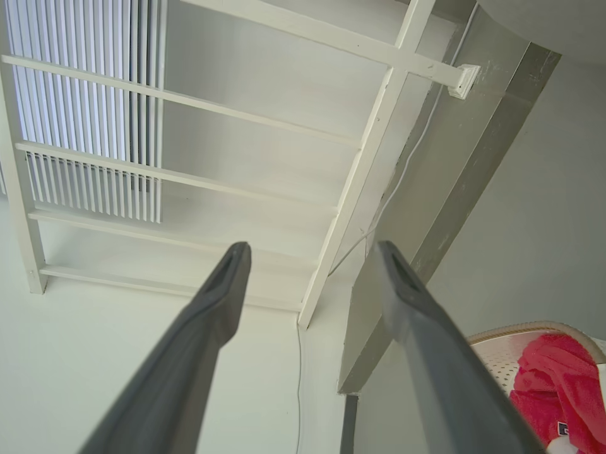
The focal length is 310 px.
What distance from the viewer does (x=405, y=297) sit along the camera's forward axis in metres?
0.082

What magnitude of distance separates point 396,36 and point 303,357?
1050 millimetres

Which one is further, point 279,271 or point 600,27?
point 279,271

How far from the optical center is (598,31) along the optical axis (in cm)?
26.4

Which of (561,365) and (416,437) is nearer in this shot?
(561,365)

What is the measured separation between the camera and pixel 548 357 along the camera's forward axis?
34.5 cm

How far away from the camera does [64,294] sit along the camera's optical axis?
37.78 inches

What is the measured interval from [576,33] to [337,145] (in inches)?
29.00

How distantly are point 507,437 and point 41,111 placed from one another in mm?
1075

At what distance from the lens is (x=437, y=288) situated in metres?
0.778

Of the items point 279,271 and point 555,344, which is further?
point 279,271

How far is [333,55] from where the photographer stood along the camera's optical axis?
875 millimetres

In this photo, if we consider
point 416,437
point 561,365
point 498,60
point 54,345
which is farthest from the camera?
point 54,345

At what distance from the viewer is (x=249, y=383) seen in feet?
3.320

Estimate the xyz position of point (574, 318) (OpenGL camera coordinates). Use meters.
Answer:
(0.403, -0.137, -0.450)

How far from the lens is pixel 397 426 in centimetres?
83.2

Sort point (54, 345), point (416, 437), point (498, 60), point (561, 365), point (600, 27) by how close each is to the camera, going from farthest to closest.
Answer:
1. point (54, 345)
2. point (416, 437)
3. point (498, 60)
4. point (561, 365)
5. point (600, 27)

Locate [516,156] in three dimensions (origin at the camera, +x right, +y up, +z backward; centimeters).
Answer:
(42.8, 14.1, -61.6)

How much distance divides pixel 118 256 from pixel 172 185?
0.972ft

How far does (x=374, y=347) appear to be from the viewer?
953 millimetres

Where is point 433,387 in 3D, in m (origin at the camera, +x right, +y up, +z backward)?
(0.028, -0.034, -0.066)

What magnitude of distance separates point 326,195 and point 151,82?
0.631 m

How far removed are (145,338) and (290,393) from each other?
50.9cm
